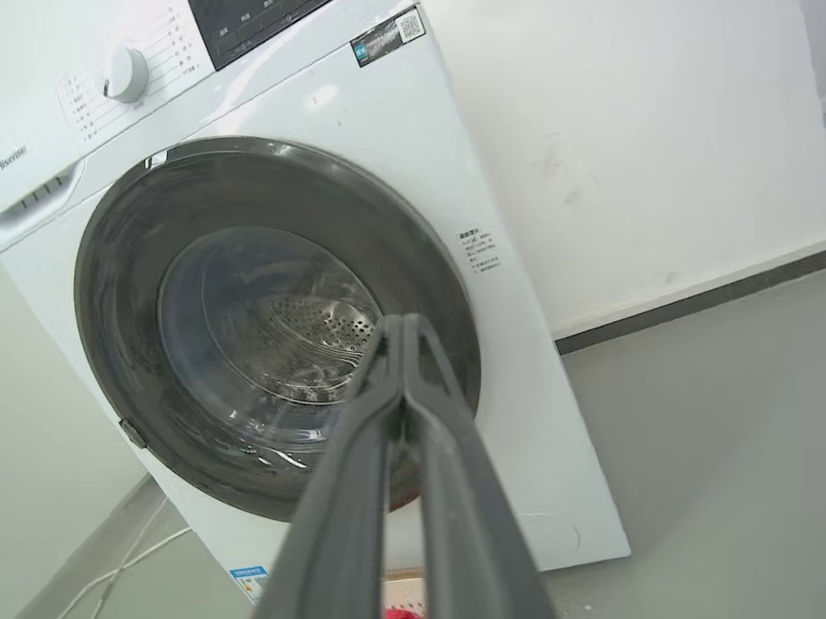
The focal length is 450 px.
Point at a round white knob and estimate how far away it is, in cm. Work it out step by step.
Position in the image: (124, 86)
Opposite edges: (122, 101), (131, 47)
Size in the image = sqrt((131 - 122)^2 + (101 - 47)^2) = 55 px
True size ≈ 5.3 cm
Distance from the camera = focal length * true size / size in the image = 450 * 5.3 / 55 = 43.4 cm
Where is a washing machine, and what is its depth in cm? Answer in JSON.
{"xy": [232, 197], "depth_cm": 44.3}
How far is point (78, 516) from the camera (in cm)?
119.9
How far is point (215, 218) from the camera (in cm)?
46.4
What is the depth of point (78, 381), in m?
1.314
